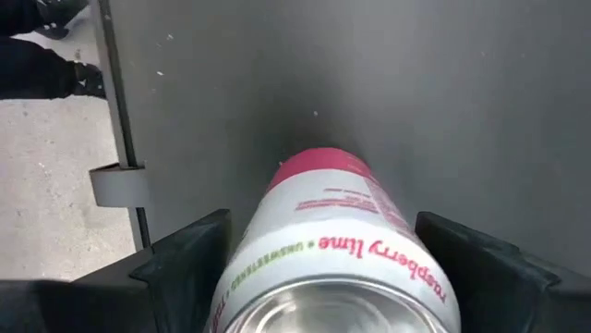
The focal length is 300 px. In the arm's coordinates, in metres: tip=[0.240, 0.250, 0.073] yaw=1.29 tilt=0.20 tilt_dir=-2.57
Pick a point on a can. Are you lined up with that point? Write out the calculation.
Can: pixel (333, 271)
Where the gripper would land: (325, 219)
Error right in the image: about 0.005 m
Error up in the image: about 0.009 m, ignoring height (the point only appears below the landing spot because of the viewpoint)
Image right, in the arm's axes = (cos(yaw), sin(yaw)) = (cos(1.29), sin(1.29)) = (0.277, 0.961)
Image up, in the arm's axes = (-sin(yaw), cos(yaw)) = (-0.961, 0.277)
Move = error right * image right + error up * image up = 0.005 * (0.277, 0.961) + 0.009 * (-0.961, 0.277) = (-0.007, 0.007) m
Goal = tip + move = (0.240, 0.250) + (-0.007, 0.007) = (0.233, 0.257) m
Length of the move = sqrt((-0.007)^2 + 0.007^2) = 0.010 m
Lined up (within 0.02 m)? 0.010 < 0.02, so yes
